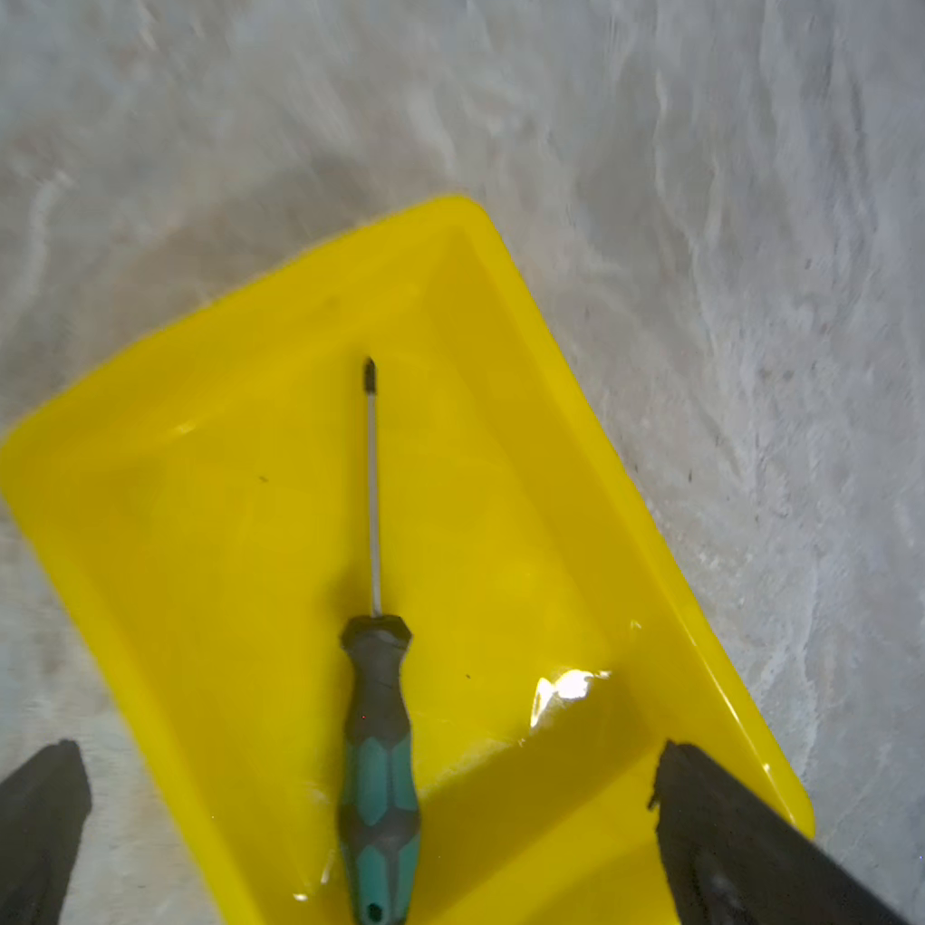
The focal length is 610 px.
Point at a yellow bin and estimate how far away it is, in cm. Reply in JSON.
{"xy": [184, 476], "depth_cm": 24.4}
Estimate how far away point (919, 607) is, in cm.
28.9
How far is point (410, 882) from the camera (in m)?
0.225
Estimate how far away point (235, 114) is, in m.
0.267
